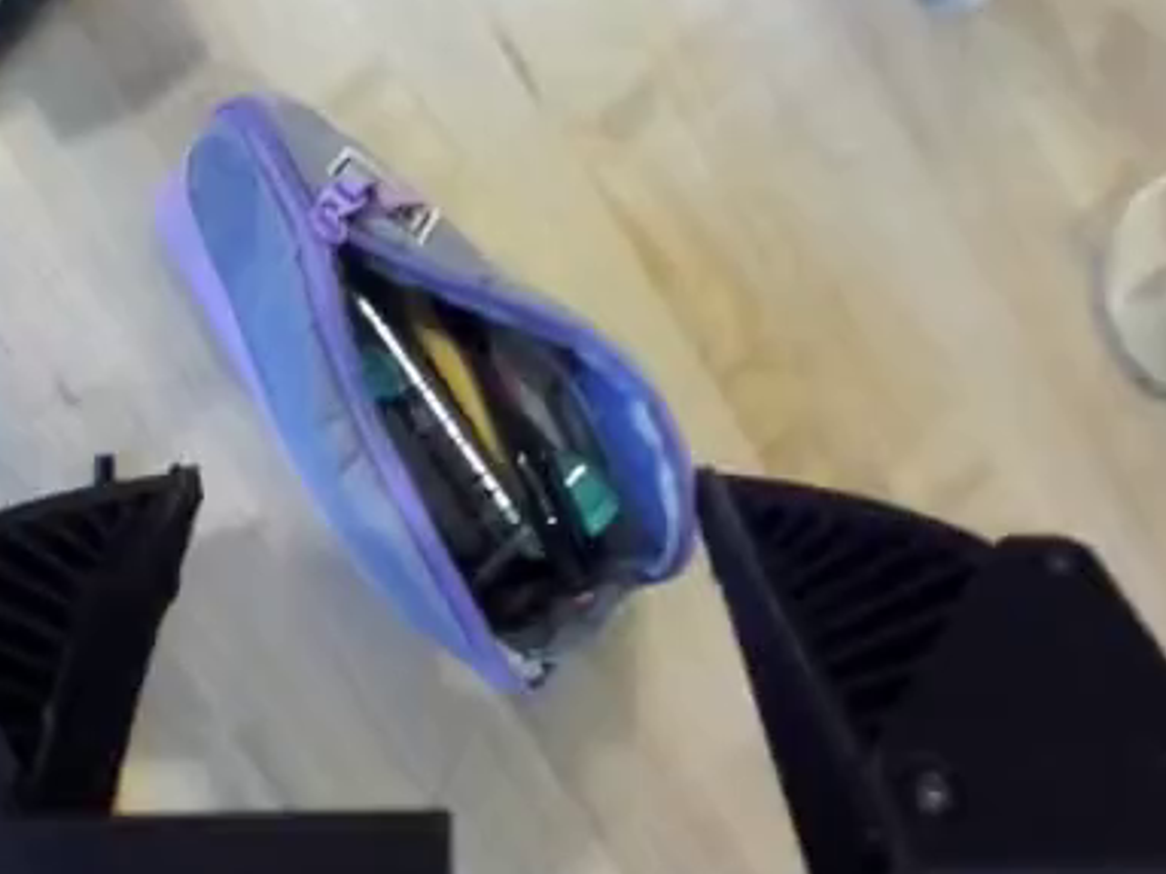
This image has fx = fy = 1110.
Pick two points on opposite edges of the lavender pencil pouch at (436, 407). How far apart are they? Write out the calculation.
Real size ≈ 20.9 cm
Edges: (187, 158), (624, 595)
Size in pixels = √((624 − 187)² + (595 − 158)²) = 618 px
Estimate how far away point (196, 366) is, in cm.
40.8
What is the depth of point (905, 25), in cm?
46.7
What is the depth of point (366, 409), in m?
0.328
